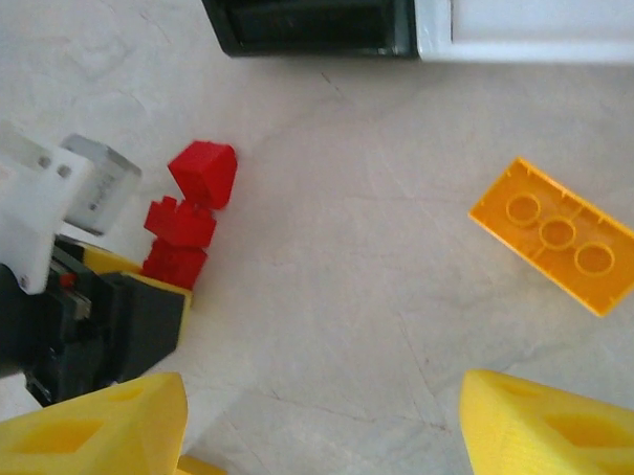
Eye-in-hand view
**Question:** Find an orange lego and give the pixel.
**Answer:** (561, 234)

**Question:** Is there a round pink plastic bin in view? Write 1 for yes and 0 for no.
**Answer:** 0

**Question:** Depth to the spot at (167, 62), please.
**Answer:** About 313 mm.

